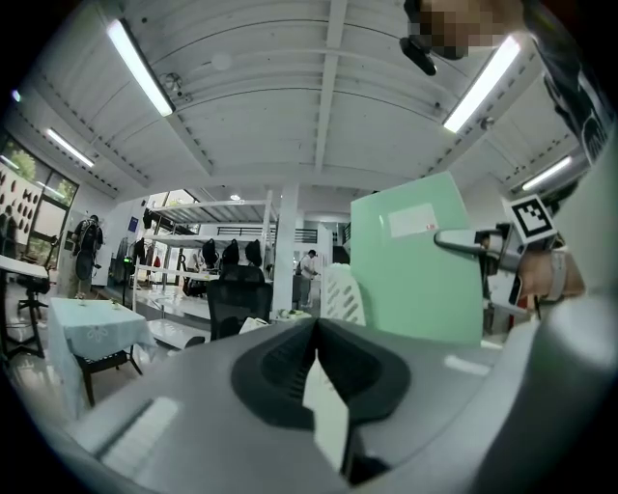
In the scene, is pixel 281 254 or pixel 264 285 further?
pixel 281 254

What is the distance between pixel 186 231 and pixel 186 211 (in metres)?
5.945

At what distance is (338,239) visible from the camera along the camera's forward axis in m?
7.768

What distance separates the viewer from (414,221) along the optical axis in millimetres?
236

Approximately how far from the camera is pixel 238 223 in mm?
2091

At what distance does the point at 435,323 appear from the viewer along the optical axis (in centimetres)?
16.0

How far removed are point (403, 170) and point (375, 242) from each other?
2.712m

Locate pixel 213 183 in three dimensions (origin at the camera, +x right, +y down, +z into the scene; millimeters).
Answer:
(-1769, -1136, 2222)

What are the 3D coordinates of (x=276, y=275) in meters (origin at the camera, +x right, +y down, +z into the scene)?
(-0.445, 0.367, 1.788)

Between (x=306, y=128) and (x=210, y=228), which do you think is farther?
(x=210, y=228)

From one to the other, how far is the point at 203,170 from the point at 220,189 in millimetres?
3980

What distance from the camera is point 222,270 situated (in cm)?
100.0

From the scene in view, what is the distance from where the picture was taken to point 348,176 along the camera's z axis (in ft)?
7.344

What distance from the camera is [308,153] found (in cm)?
200.6

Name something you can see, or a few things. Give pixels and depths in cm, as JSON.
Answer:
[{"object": "folder", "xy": [415, 261], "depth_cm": 21.8}]

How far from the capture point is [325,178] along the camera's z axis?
219.8cm

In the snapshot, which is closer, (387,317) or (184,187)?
(387,317)

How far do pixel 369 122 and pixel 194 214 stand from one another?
2.642 meters
